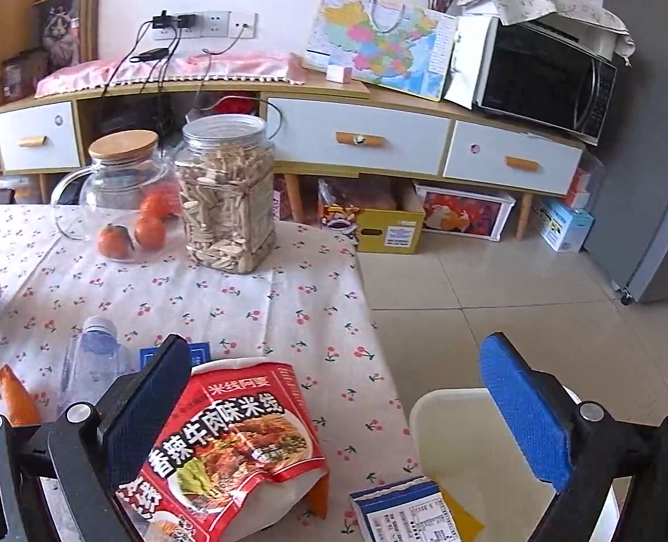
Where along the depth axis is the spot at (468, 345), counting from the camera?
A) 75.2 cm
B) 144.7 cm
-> A)
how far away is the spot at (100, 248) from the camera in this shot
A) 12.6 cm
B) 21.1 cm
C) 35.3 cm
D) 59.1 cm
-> C)
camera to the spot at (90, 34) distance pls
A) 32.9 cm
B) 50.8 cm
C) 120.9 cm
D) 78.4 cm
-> D)
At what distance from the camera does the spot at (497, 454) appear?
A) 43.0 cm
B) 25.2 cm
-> A)
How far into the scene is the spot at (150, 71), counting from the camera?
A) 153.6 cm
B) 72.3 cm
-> B)
